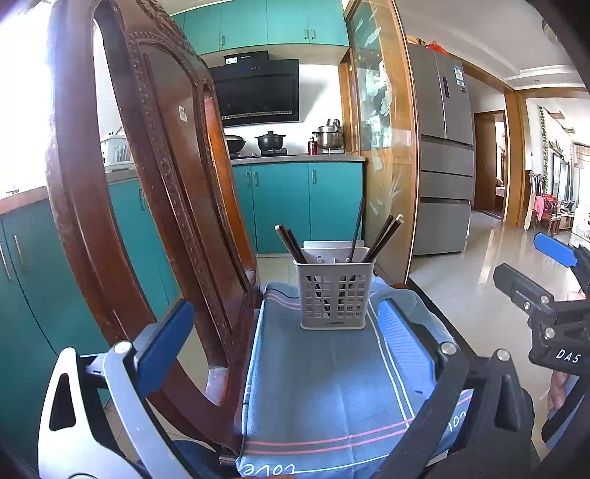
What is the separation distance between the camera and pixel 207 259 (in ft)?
0.904

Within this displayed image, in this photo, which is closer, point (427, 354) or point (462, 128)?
point (427, 354)

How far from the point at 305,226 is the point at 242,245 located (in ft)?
4.254

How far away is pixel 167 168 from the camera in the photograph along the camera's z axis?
206 millimetres

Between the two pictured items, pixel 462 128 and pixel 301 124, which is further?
pixel 301 124

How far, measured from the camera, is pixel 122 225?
0.783m

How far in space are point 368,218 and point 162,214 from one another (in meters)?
1.646

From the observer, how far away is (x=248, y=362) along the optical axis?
358mm

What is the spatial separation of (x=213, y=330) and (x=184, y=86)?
0.353 meters

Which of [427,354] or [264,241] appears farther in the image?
[264,241]

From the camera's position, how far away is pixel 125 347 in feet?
0.211

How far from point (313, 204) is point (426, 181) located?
93.7 centimetres

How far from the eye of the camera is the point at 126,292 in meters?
0.117

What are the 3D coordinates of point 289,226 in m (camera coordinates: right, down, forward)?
(0.027, -0.088, 1.760)

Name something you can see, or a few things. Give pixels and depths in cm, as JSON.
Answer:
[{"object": "blue towel", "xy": [332, 387], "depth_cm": 29.4}, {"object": "grey plastic utensil basket", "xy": [334, 293], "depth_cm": 40.5}]

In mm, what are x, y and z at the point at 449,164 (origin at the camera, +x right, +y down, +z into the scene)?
(1340, -598, 1425)

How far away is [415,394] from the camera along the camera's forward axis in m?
0.244

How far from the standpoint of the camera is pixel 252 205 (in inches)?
66.94
